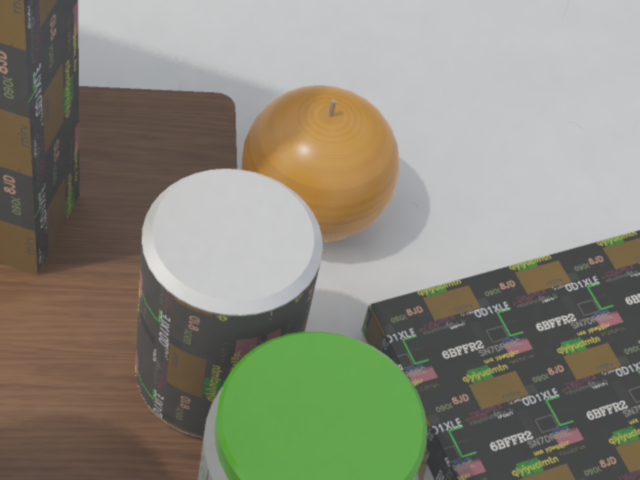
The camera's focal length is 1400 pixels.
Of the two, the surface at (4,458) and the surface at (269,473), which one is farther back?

the surface at (4,458)

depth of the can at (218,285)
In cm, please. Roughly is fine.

55 cm

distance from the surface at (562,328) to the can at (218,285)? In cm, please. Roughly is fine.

20 cm

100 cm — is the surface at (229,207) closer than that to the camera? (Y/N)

Y

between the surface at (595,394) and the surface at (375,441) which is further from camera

the surface at (595,394)

